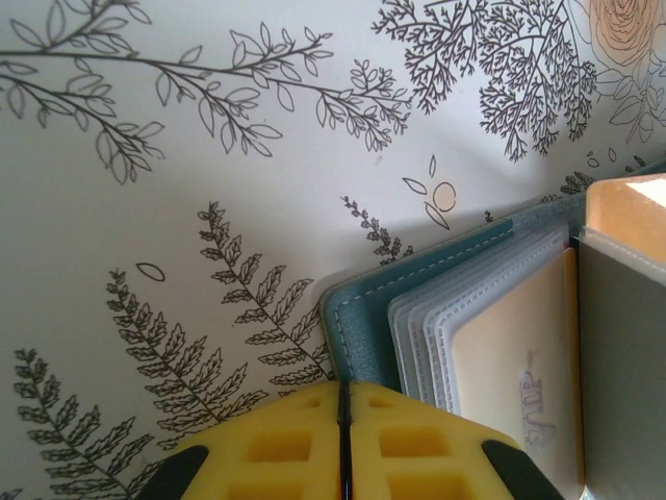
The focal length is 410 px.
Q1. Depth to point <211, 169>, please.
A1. 7.3 centimetres.

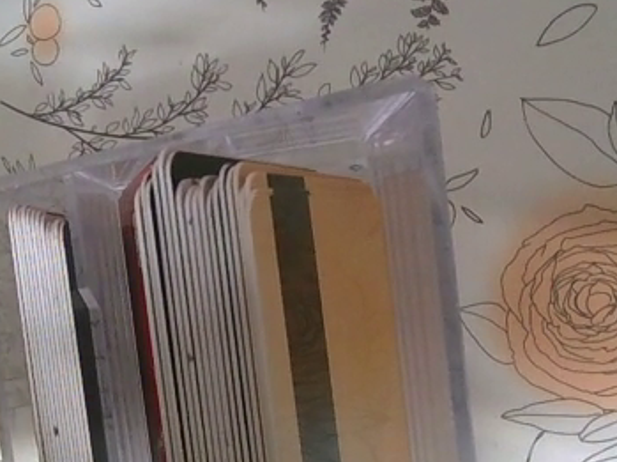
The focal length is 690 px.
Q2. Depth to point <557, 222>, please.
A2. 14.9 centimetres.

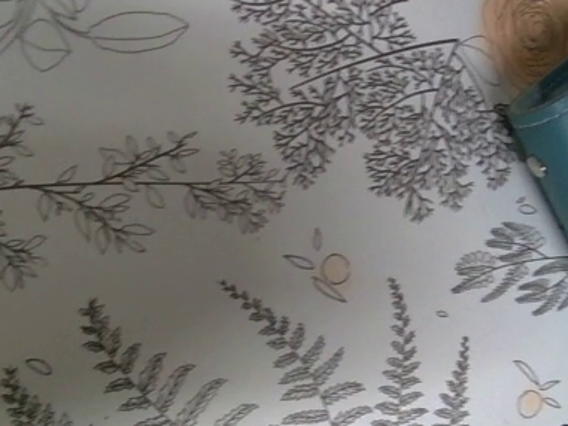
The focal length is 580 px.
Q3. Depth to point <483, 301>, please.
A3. 15.6 centimetres.

